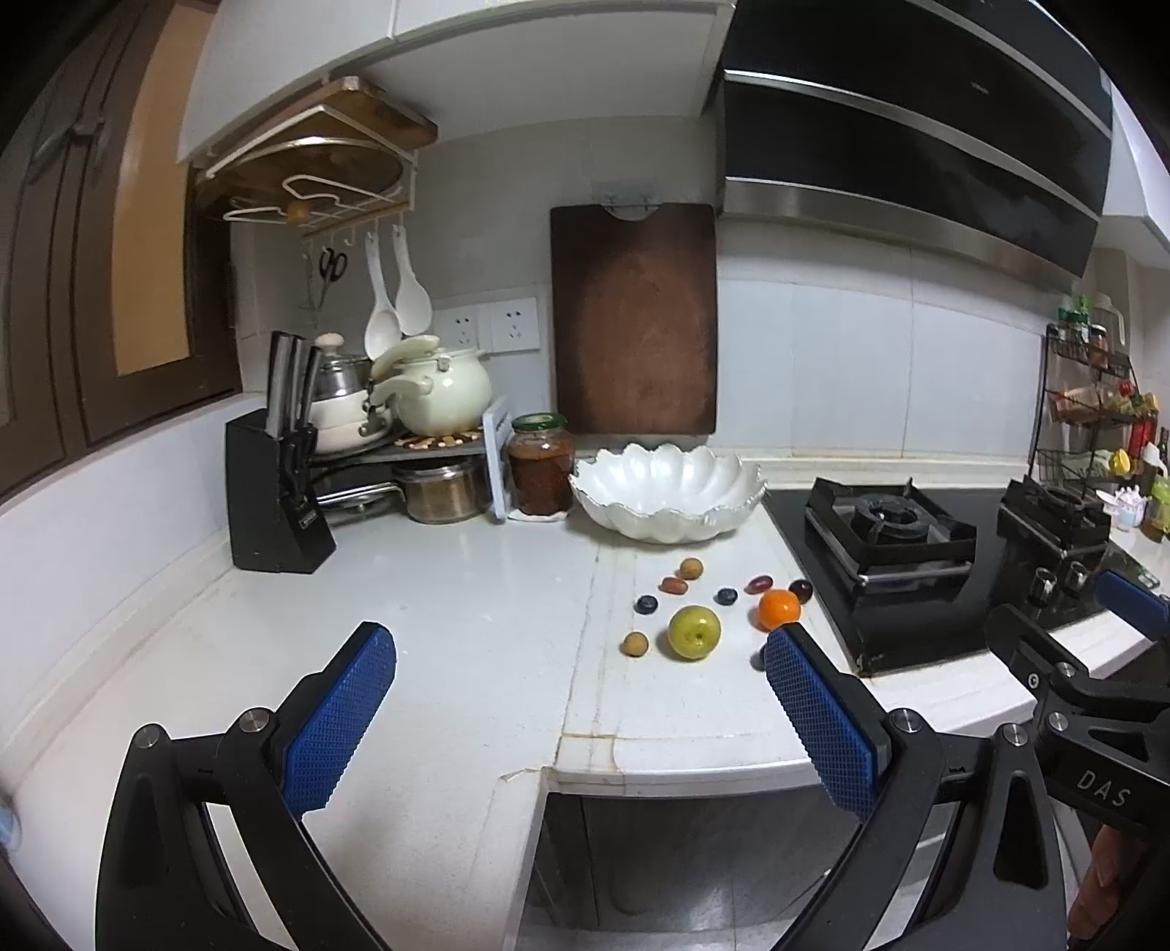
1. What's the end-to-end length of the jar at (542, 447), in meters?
0.153 meters
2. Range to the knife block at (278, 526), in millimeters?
517 millimeters
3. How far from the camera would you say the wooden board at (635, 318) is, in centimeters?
67.6 centimeters
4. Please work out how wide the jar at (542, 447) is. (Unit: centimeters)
9.3 centimeters
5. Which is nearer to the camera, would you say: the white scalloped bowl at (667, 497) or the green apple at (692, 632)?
the green apple
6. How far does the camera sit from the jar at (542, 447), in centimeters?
64.9 centimeters
